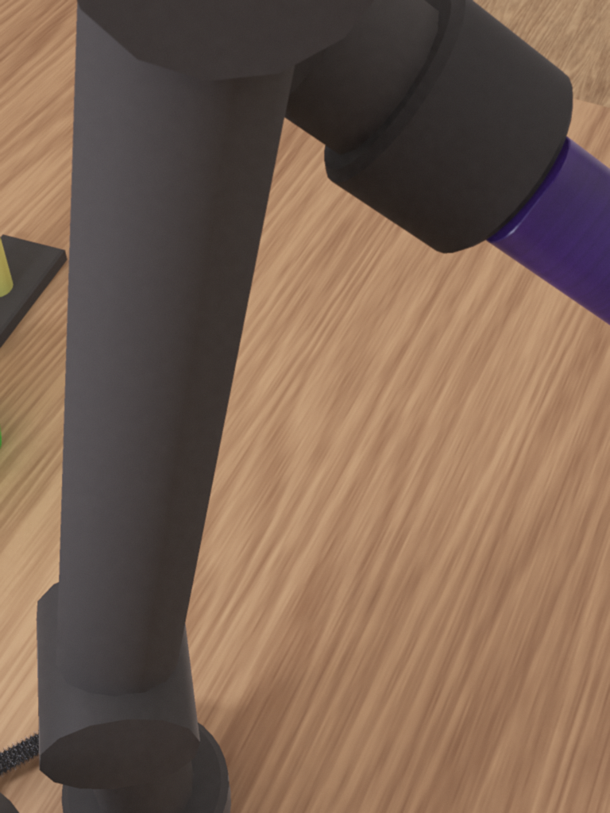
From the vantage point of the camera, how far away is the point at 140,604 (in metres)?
0.401

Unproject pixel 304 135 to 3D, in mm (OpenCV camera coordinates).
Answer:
(0, -263, 1041)

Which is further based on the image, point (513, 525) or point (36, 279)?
point (36, 279)

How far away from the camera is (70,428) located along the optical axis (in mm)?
347

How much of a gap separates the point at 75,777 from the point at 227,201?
31.1 centimetres

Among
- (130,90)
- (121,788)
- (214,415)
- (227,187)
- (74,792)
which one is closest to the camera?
(130,90)

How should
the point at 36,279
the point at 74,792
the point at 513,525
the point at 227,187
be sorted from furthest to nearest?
the point at 36,279
the point at 513,525
the point at 74,792
the point at 227,187

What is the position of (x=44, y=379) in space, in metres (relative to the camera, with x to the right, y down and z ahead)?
(-0.202, -0.021, 0.831)

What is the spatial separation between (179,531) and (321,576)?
1.149ft

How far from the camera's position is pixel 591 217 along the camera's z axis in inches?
13.11

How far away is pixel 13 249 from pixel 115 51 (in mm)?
699

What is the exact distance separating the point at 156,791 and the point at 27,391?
1.237ft

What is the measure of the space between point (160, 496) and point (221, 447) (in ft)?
1.421

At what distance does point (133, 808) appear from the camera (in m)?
0.544

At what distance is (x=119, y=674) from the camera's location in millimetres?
437

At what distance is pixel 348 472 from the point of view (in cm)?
77.2

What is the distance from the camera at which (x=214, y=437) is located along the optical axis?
352 mm

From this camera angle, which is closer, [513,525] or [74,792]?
[74,792]

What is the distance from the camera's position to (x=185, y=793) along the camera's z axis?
57.1 centimetres

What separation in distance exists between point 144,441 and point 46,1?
102.0cm

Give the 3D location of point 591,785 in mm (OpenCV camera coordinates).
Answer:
(166, 220, 623)

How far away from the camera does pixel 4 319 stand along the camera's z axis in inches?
33.55

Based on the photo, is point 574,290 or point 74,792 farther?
point 74,792
